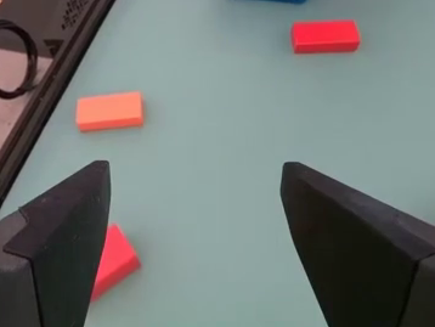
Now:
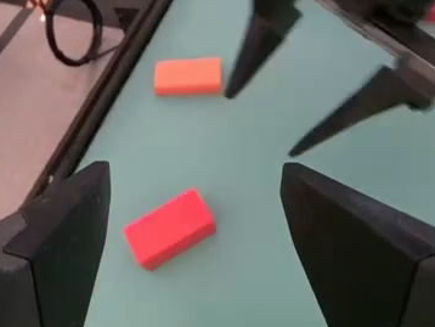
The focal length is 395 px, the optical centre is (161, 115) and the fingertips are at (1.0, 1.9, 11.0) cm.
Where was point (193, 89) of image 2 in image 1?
[115, 124]
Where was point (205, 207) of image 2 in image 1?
[128, 242]
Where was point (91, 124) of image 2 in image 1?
[13, 164]
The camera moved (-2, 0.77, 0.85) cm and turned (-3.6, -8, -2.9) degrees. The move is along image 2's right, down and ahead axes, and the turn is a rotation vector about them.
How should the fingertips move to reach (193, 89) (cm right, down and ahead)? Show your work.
Match in image 1: (115, 124)
Lens distortion: small
Without the rotation = (115, 124) rotated by (3.6, 8, 2.9) degrees = (171, 98)
Shift in x = 171 - 193 = -22 px
Pixels from centre = 171 - 161 = 10 px
Depth = (focal length * move right - pixels from centre * move ahead) / shift = (395 * (-2) - 10 * 0.85) / (-22) = (-790 - 8.5) / (-22) = -798.5 / (-22) = 36.3 cm
Right of the camera = (x - centre x) * depth / focal length = (193 - 161) * 36.3 / 395 = 2.9 cm
Down from the camera = (y - centre y) * depth / focal length = (89 - 115) * 36.3 / 395 = -2.4 cm
From the fingertips = (right, down, depth) - fingertips = (2.9, -2.4, 36.3) - (1.0, 1.9, 11.0) = (1.9, -4.3, 25.3) cm
Between the fingers? no
